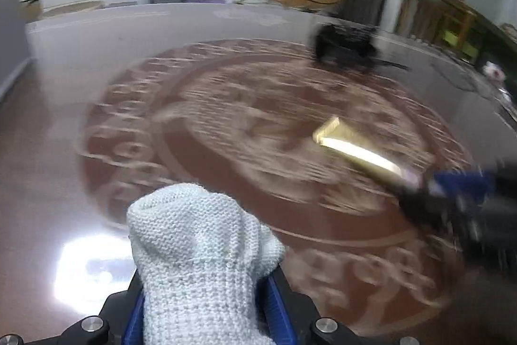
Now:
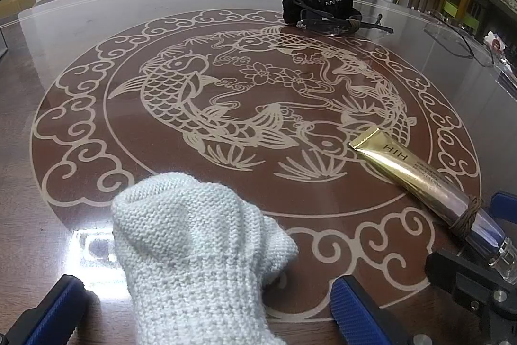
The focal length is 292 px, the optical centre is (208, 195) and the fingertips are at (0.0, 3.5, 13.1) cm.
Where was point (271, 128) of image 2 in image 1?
[313, 162]
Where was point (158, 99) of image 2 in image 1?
[207, 127]
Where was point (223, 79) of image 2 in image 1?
[264, 111]
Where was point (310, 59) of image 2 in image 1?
[338, 95]
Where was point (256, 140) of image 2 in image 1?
[300, 173]
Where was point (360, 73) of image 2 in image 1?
[382, 110]
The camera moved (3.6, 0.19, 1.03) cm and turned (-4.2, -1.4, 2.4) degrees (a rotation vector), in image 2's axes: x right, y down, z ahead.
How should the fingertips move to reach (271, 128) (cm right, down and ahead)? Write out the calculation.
Match in image 1: (313, 162)
Lens distortion: too large to triangulate
Depth by eye ~ 17.4 cm
Right of the camera ~ 3.9 cm
Down from the camera ~ -4.2 cm
Offset = (right, down, depth) - fingertips = (3.9, -4.2, 17.4) - (0.0, 3.5, 13.1) = (3.9, -7.7, 4.3) cm
If I closed now, would that point be between the fingertips? no
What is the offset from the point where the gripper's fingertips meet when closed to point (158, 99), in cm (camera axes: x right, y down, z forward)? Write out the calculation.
Match in image 1: (207, 127)
Lens distortion: small
Without the rotation = (207, 127) rotated by (4.2, 1.4, -2.4) degrees = (211, 104)
Disparity in x = 211 - 158 = 53 px
Pixels from centre = 211 - 208 = 3 px
Depth = (focal length * move right - pixels from centre * move ahead) / disparity = (292 * 3.6 - 3 * 1.03) / 53 = (1051.2 - 3.09) / 53 = 1048.11 / 53 = 19.8 cm
Right of the camera ~ -3.5 cm
Down from the camera ~ -6.9 cm
Offset = (right, down, depth) - fingertips = (-3.5, -6.9, 19.8) - (0.0, 3.5, 13.1) = (-3.5, -10.4, 6.7) cm
If I closed now, would that point be between the fingertips? no
